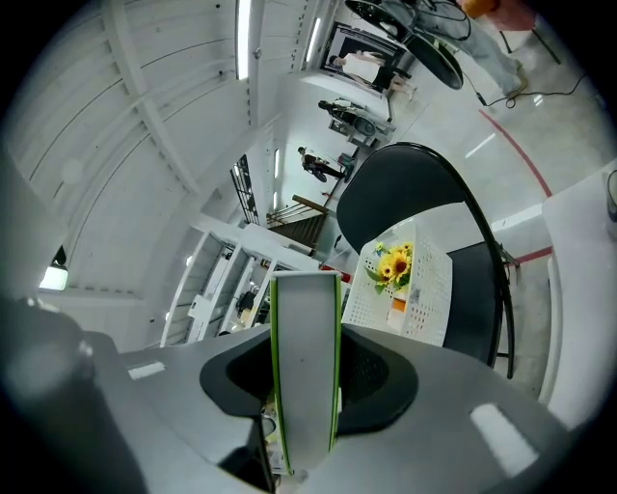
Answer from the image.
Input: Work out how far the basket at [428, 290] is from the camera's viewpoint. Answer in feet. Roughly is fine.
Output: about 1 foot
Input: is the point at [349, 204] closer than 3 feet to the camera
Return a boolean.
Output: true
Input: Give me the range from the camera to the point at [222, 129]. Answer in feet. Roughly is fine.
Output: about 6 feet
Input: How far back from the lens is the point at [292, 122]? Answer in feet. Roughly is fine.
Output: about 11 feet
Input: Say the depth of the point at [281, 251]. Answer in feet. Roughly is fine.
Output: about 7 feet
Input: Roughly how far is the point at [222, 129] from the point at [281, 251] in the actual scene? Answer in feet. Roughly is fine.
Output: about 8 feet
